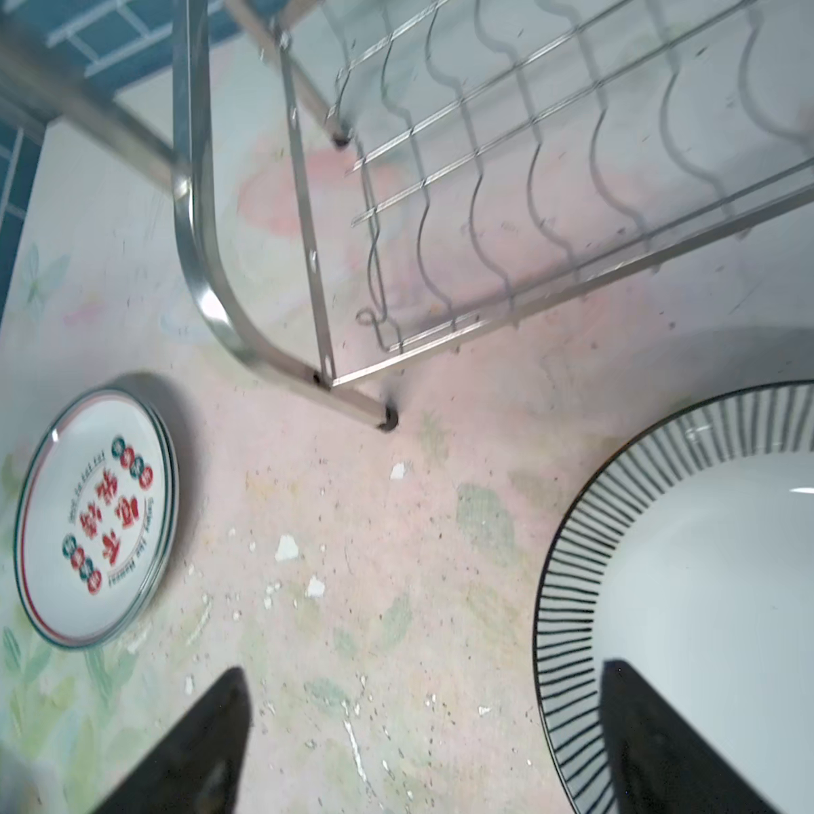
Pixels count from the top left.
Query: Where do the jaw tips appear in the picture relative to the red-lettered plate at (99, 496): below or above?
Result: below
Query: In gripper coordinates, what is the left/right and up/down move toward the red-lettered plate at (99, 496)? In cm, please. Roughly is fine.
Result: 29 cm left; 15 cm down
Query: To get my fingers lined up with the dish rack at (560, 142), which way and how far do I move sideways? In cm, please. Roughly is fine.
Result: 9 cm right
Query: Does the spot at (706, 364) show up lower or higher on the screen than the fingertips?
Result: higher
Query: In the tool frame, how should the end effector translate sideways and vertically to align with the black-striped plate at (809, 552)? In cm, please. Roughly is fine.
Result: 16 cm right; 4 cm down
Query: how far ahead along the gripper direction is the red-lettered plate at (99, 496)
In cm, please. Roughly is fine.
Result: 27 cm
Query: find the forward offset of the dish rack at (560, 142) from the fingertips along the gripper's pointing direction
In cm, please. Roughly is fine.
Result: 27 cm
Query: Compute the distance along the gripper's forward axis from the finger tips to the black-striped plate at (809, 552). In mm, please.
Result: 86 mm
